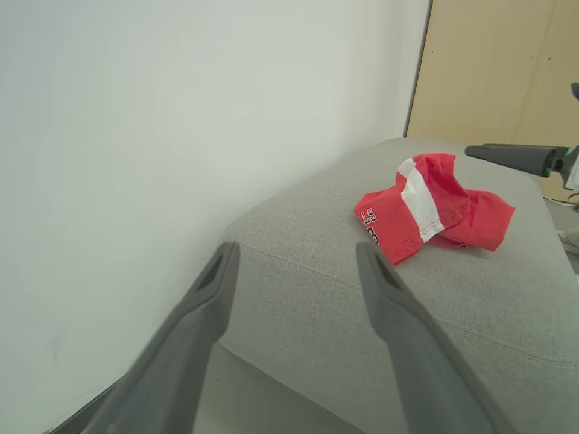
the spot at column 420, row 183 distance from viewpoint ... 38.0 centimetres
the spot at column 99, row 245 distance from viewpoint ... 45.3 centimetres
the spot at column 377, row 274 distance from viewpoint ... 9.5 centimetres
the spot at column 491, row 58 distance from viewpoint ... 151.0 centimetres
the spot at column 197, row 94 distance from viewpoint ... 50.8 centimetres
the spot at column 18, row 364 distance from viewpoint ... 40.5 centimetres
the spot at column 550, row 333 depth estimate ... 29.5 centimetres
